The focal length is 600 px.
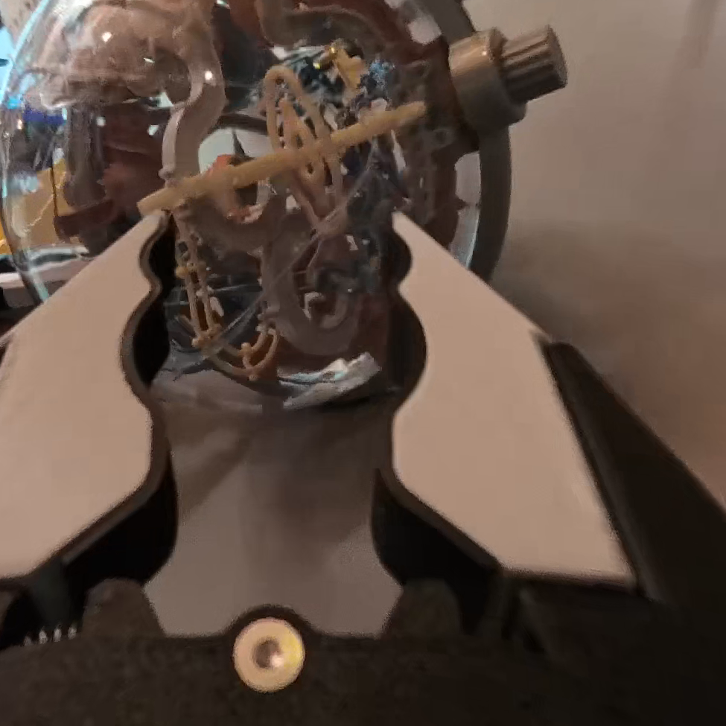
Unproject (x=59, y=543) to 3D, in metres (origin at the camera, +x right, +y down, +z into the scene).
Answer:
(-0.033, 0.019, 0.065)

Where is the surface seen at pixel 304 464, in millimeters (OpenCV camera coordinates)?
(-29, 41, 273)

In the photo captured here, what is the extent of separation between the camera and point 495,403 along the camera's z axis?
0.09m

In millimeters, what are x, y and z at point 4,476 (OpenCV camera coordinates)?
(-44, 13, 70)

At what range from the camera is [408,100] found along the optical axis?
16.8cm

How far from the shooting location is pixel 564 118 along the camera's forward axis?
0.33 m

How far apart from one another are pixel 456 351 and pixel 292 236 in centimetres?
8.7

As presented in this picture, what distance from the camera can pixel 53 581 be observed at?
6.3 centimetres

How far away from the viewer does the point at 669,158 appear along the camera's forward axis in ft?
0.88

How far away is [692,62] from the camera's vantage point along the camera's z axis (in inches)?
11.85

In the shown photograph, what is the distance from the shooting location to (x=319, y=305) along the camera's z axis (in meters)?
0.18

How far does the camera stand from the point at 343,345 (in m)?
0.19

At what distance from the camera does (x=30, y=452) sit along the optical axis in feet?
0.24
